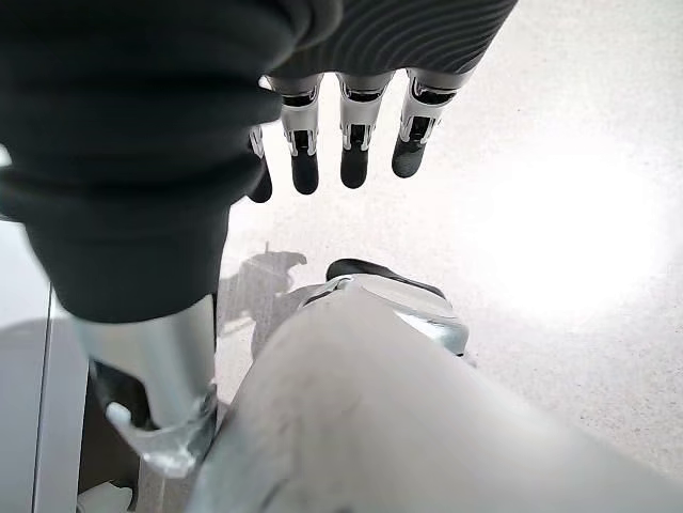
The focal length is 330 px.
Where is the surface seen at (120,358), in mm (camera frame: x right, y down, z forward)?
(-40, 18, 61)

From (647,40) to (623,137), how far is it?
0.148 meters

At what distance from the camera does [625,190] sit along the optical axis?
50.3 centimetres

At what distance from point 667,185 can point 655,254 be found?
106 mm

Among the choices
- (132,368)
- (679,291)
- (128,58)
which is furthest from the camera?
(679,291)

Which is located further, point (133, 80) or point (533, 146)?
point (533, 146)

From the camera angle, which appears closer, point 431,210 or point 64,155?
point 64,155

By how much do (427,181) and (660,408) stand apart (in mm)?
494

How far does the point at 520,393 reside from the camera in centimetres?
54.1

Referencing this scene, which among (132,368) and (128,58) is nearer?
(128,58)

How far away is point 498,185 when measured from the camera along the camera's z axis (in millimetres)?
550

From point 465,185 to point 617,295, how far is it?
28.5 cm

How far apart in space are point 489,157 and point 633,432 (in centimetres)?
47.8

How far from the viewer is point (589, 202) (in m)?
0.516

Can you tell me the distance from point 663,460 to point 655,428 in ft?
0.161

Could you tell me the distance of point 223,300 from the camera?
0.707m

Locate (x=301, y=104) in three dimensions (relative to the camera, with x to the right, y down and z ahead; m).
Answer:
(-0.014, -0.061, 0.131)

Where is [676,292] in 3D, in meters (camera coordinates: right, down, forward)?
(0.510, 0.050, 0.487)

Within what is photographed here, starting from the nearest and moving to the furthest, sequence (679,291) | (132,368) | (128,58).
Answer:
(128,58)
(132,368)
(679,291)

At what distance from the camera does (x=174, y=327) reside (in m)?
0.061

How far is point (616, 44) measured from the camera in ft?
1.631

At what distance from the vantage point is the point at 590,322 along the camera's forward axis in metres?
0.514

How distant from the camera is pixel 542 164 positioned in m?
0.532
